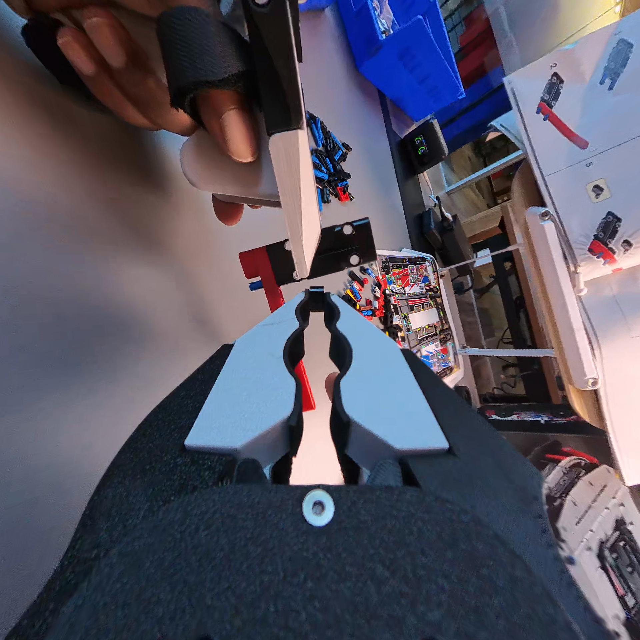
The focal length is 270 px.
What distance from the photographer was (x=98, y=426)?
0.388ft

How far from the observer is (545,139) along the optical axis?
0.928 ft

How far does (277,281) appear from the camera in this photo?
0.148m

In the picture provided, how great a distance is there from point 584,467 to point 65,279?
0.582m

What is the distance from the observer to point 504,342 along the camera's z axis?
4.966 ft

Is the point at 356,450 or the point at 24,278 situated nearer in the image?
the point at 356,450

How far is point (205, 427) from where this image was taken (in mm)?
68

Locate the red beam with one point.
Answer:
(306, 388)

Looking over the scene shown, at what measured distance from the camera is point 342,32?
41.9cm

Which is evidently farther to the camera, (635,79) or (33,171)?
(635,79)

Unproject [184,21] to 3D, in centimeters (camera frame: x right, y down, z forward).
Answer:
(-4.5, -9.8, 8.9)

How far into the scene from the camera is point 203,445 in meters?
0.064

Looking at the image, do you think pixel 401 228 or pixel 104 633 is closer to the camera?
pixel 104 633

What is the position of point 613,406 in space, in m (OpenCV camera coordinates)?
(0.326, 0.096, 0.299)

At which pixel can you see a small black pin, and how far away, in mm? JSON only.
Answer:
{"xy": [316, 290], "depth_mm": 136}

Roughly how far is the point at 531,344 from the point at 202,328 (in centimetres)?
175.6

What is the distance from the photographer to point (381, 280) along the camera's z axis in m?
0.333

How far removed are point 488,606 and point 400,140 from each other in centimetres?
63.1

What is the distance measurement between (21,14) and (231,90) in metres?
0.103
